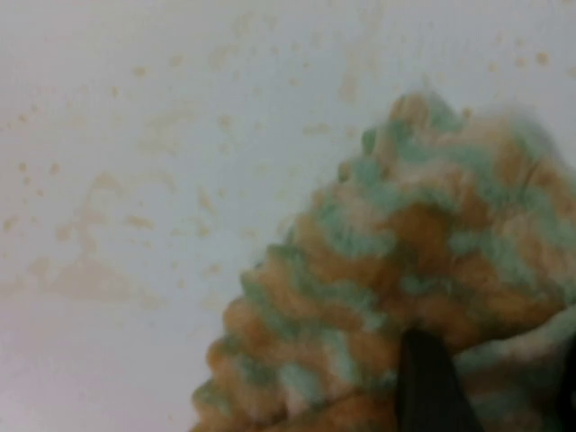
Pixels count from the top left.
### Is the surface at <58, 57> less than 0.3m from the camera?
Yep.

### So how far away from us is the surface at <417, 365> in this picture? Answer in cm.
Approximately 9.6cm.

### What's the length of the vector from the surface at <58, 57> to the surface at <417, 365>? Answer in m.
Approximately 0.166m.

